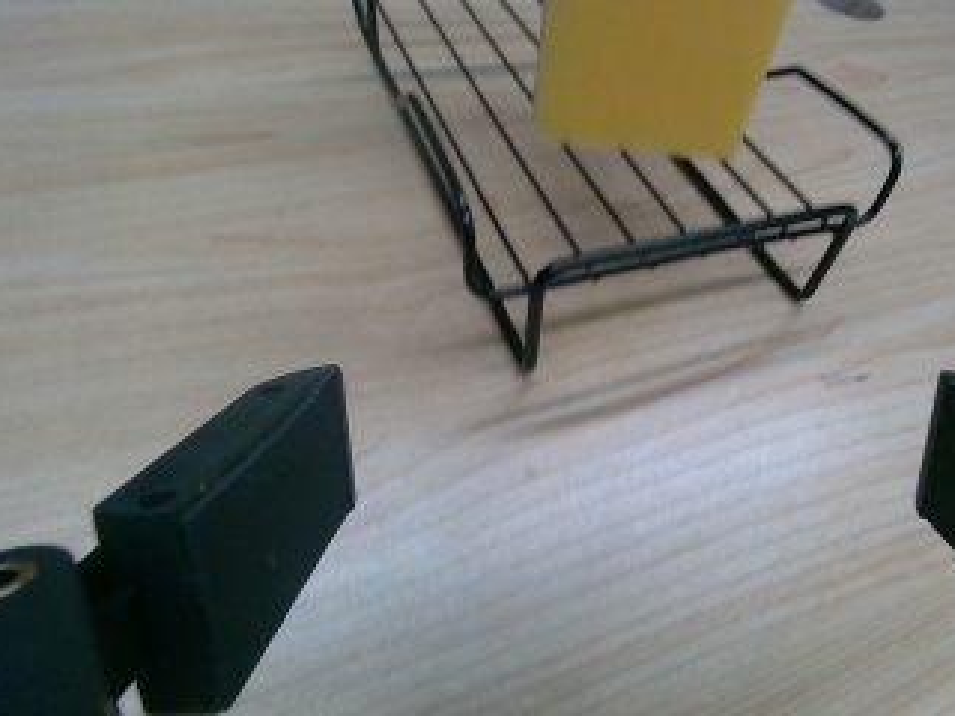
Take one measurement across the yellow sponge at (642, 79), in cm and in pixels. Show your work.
Real size ≈ 6.8 cm
Edges: (538, 79), (762, 79)
Size in pixels = 762 − 538 = 224 px
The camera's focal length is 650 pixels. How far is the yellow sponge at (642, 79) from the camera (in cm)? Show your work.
Depth = focal length × real size / size in pixels = 650 × 6.8 / 224 = 19.7 cm
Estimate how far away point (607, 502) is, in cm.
17.5
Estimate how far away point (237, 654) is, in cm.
6.7
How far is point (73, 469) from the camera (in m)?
0.159
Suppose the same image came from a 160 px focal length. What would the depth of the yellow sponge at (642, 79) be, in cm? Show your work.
Depth = focal length × real size / size in pixels = 160 × 6.8 / 224 = 4.9 cm
